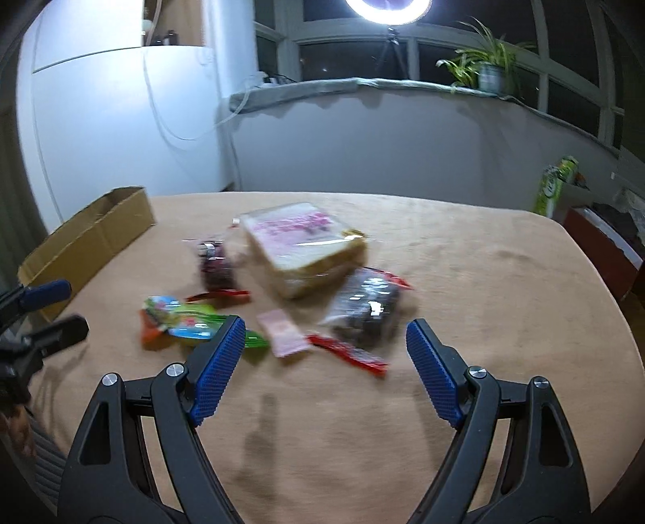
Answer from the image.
How far off is the loaf at (306, 246) from whoever took this picture? Answer in mm. Just the number.
202
How far off is the dark packet at (362, 310) from whoever took this picture? Answer in mm. Just the number.
154
How far off is the pink sachet at (282, 332) from whoever took this picture? Answer in mm. Just the number.
161
How far off is the spot at pixel (125, 278) from whoever took this picture? Answer in mm. Just the number.
227
How far off is the spot at pixel (449, 264) from whoever took this picture? Answer in mm. Just the number.
217
How far off is the spot at pixel (273, 273) from whoever took this picture? Answer in mm. Just the number.
196
